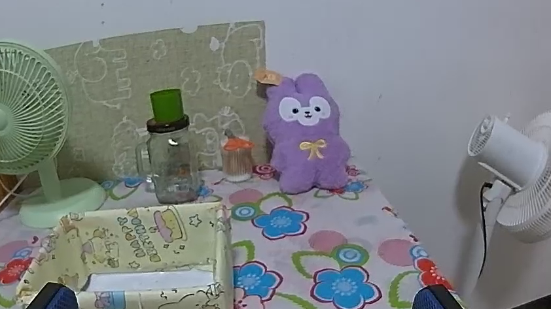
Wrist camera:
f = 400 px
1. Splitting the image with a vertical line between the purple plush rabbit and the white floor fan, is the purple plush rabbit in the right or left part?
left
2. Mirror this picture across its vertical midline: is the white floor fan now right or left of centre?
left
